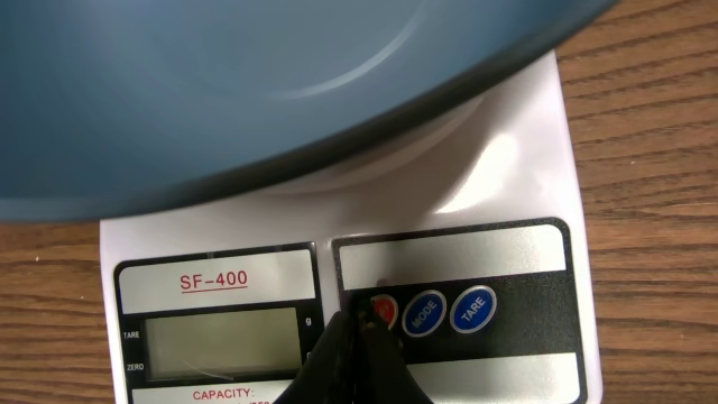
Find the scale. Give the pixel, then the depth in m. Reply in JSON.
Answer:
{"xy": [539, 168], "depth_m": 0.106}

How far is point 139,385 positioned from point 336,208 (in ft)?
0.284

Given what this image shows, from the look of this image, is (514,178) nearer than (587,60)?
Yes

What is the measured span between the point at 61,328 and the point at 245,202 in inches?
3.87

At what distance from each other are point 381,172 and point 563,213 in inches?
2.12

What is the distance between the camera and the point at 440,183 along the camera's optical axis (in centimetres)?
10.8

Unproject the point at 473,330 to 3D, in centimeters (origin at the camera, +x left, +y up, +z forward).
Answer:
(-3.3, -3.7, 10.6)

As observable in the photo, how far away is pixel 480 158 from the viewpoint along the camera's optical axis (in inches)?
4.24

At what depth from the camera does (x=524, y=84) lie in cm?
10.9

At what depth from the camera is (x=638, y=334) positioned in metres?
0.117

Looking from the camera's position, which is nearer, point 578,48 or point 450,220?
point 450,220

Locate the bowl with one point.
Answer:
(224, 91)

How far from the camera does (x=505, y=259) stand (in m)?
0.105

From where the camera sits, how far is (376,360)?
6.8cm

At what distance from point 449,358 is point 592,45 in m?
0.120

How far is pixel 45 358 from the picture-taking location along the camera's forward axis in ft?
0.461

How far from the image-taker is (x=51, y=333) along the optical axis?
14.1cm

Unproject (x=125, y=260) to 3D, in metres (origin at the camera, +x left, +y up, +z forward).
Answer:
(0.077, -0.019, 0.118)
